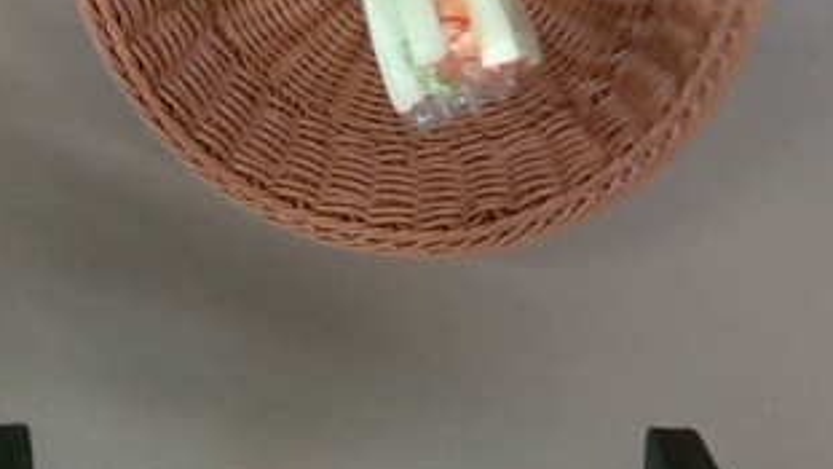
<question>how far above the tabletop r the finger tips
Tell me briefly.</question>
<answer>The fingertips are 0.339 m off the tabletop.</answer>
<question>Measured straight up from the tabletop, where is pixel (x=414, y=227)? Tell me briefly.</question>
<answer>Relative to the tabletop, the height of pixel (x=414, y=227) is 0.051 m.</answer>
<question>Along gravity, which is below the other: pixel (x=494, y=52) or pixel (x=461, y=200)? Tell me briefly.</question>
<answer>The one that's lower is pixel (x=461, y=200).</answer>
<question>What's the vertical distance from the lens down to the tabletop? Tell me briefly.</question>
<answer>The camera is 0.472 m above the tabletop.</answer>
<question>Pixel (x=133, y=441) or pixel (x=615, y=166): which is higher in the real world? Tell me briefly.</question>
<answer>The one that's higher is pixel (x=615, y=166).</answer>
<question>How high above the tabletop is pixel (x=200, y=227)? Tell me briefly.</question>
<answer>Relative to the tabletop, the height of pixel (x=200, y=227) is 0.000 m.</answer>
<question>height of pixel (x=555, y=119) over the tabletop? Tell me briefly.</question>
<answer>Measured up from the tabletop, pixel (x=555, y=119) is at 0.018 m.</answer>
